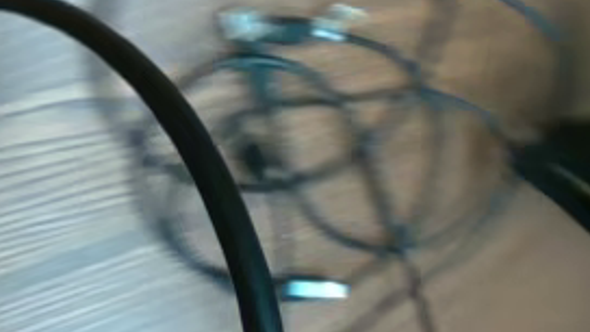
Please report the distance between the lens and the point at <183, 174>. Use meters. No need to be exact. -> 0.33 m
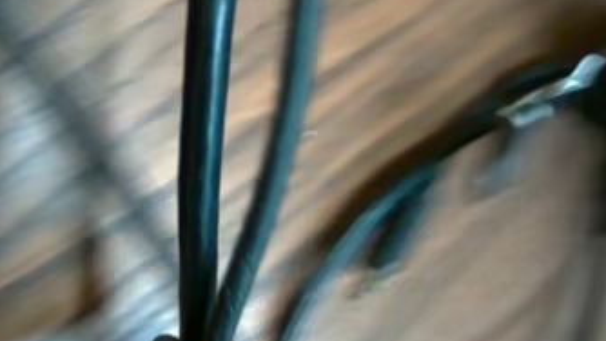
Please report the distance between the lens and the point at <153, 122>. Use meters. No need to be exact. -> 0.10 m
